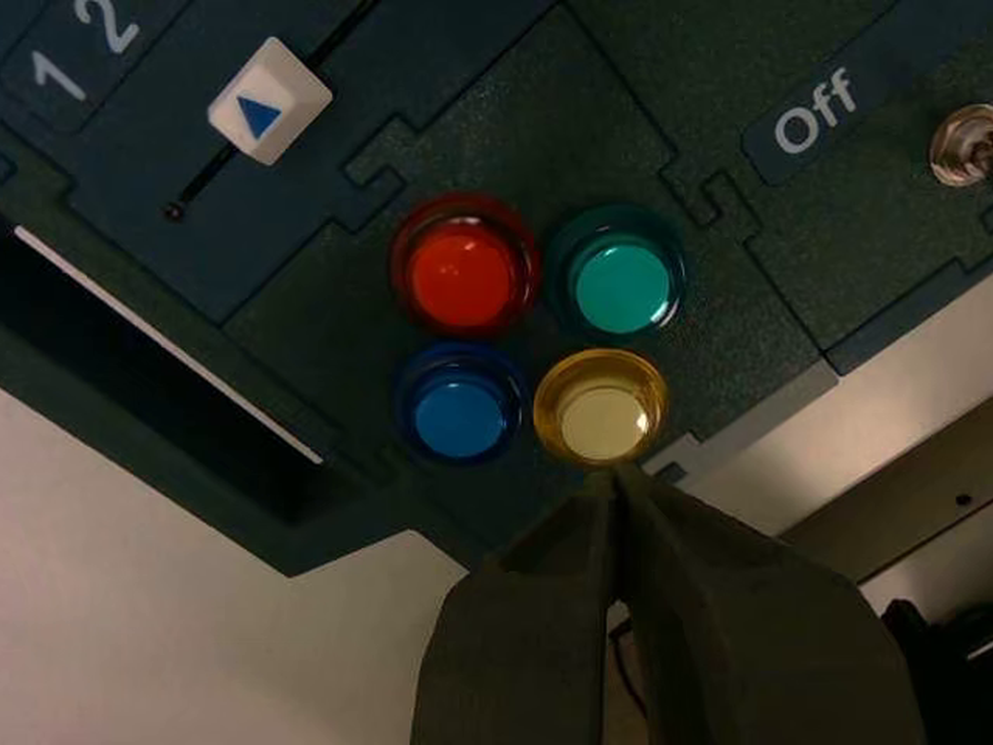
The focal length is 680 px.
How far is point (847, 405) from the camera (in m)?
0.273
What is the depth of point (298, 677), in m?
0.328
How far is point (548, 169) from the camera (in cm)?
13.9
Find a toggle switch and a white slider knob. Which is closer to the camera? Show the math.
Toggle switch: at (978, 148), depth ≈ 13.8 cm
White slider knob: at (267, 101), depth ≈ 11.5 cm
Depths: 11.5 < 13.8
Closer to the camera: white slider knob
